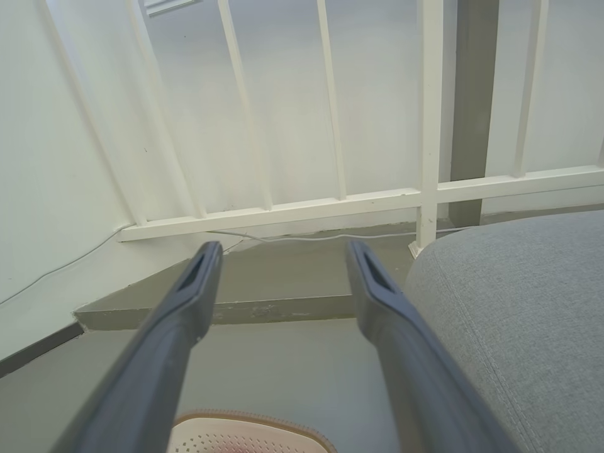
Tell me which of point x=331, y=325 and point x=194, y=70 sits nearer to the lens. point x=331, y=325
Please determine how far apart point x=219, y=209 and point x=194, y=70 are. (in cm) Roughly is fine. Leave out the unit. 45
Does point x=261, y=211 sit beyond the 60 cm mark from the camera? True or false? true
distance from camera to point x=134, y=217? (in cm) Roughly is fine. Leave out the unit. 87
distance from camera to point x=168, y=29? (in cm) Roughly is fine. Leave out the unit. 83
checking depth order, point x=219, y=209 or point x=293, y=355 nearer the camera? point x=293, y=355
